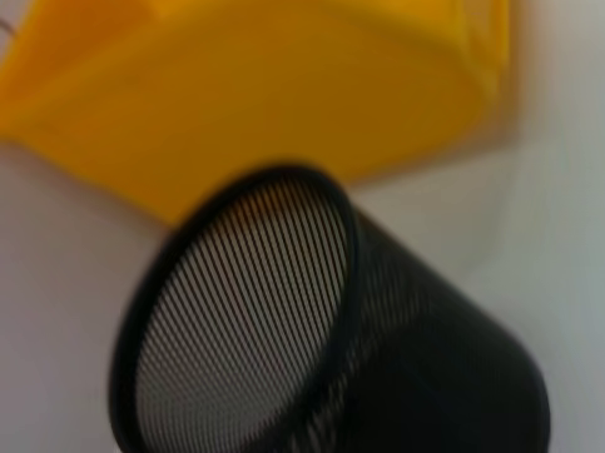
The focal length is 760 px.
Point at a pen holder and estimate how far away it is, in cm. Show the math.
Position in the image: (252, 328)
Edges: (128, 309), (480, 309)
Apparent span = 480 - 128 = 352 px
Actual span: about 10.0 cm
Depth = focal length * actual span / apparent span = 760 * 10.0 / 352 = 21.6 cm
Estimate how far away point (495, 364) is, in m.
0.216
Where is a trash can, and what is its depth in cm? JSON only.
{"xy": [288, 78], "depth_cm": 28.3}
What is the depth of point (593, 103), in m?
0.293
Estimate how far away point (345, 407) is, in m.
0.168
